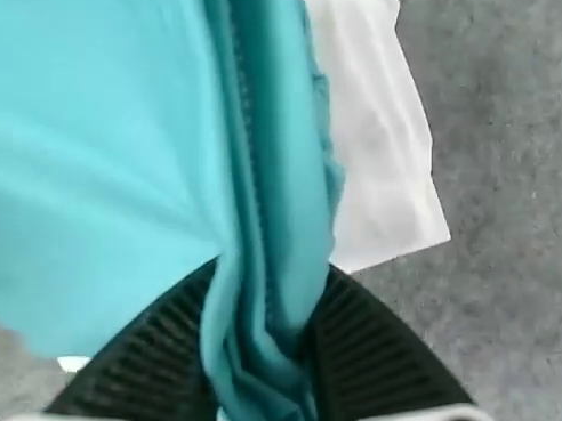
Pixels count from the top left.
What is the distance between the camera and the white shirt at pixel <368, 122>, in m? 0.162 m.
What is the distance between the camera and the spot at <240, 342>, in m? 0.113 m.
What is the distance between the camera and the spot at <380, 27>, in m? 0.163 m.
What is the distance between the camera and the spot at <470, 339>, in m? 0.221 m.
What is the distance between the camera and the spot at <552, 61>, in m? 0.185 m.
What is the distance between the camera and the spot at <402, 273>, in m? 0.213 m.
